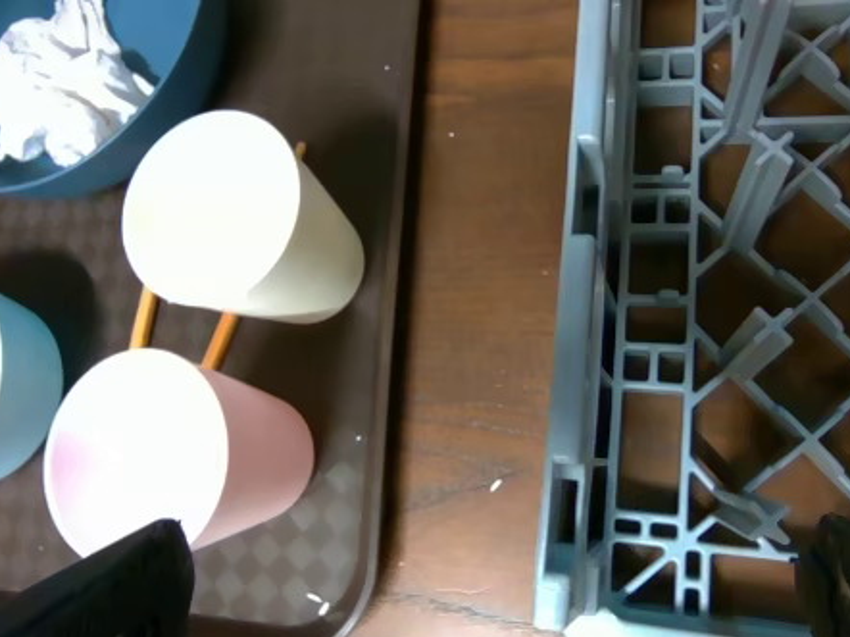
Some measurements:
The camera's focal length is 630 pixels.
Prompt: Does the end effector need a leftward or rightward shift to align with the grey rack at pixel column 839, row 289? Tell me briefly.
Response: Right, judging by the image.

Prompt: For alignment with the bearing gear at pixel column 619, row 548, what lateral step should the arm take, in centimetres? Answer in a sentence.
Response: I don't see a bearing gear.

